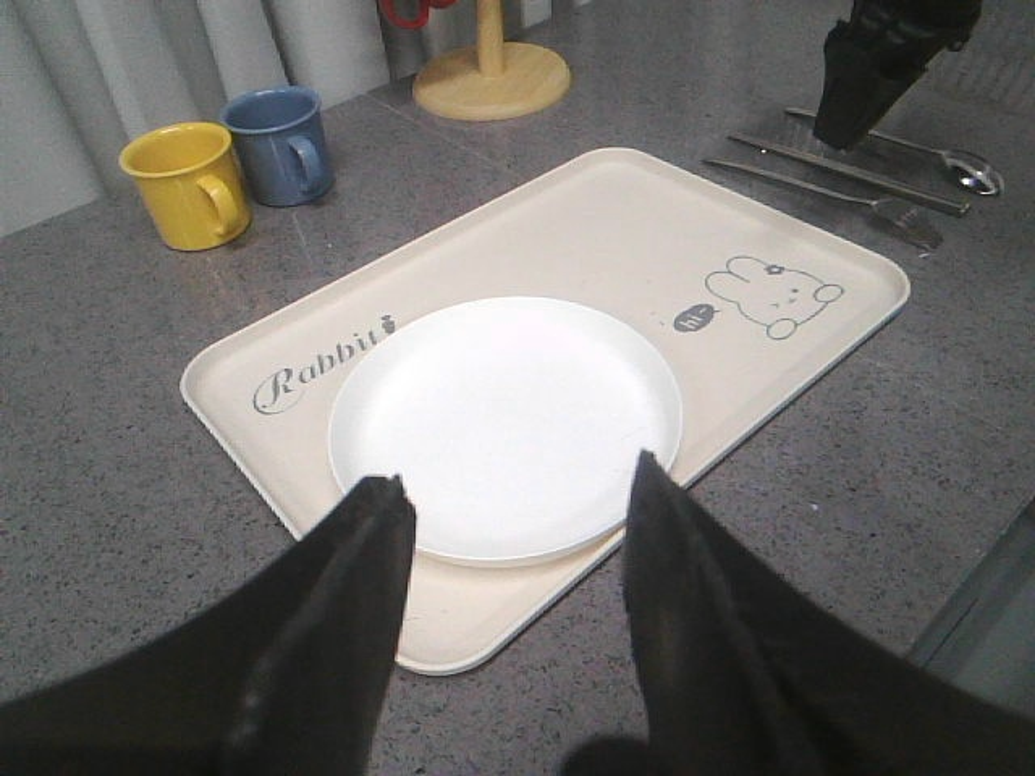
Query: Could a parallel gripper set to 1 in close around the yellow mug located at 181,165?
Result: no
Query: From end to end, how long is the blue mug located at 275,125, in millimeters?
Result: 92 mm
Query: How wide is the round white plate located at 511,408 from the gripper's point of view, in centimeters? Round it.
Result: 18 cm
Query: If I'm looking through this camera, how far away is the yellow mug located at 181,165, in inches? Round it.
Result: 23 in
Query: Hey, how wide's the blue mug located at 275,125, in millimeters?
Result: 63 mm
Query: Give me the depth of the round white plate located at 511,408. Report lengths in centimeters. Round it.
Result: 43 cm
